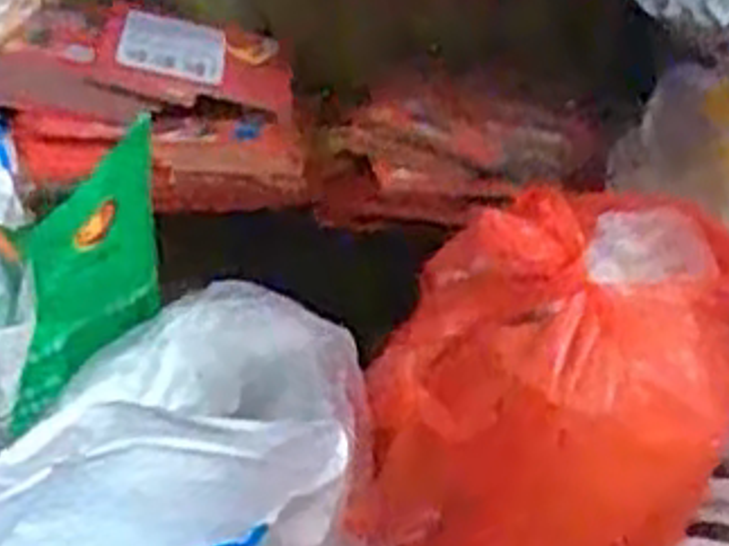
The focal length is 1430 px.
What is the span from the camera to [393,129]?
168.7cm

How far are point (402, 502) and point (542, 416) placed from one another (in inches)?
5.90

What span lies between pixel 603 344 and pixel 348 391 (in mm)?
231

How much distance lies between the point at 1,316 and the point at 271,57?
0.577m

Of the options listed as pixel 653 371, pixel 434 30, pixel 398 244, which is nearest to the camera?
pixel 653 371

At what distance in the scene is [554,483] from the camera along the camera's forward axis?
132.9 cm

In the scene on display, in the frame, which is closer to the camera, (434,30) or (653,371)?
(653,371)

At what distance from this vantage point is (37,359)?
4.554 ft

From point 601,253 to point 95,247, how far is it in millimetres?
484

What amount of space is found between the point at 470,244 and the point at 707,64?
37.1 cm

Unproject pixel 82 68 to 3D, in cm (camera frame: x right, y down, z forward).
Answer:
(-34.8, -25.1, 173.8)

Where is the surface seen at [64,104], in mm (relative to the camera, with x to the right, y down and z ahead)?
(-373, -208, 1756)

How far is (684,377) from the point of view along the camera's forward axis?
50.26 inches

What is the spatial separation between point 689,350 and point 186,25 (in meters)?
0.828

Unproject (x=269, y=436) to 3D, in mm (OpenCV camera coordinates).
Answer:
(-78, 133, 1189)

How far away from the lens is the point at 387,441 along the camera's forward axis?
1346 millimetres

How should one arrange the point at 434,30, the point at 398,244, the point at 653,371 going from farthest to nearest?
the point at 398,244 → the point at 434,30 → the point at 653,371

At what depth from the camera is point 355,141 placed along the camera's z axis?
169.9 cm

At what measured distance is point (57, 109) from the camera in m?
1.756

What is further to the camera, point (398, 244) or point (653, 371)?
point (398, 244)

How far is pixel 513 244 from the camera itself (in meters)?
1.294

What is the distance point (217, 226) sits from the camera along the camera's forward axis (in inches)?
67.94
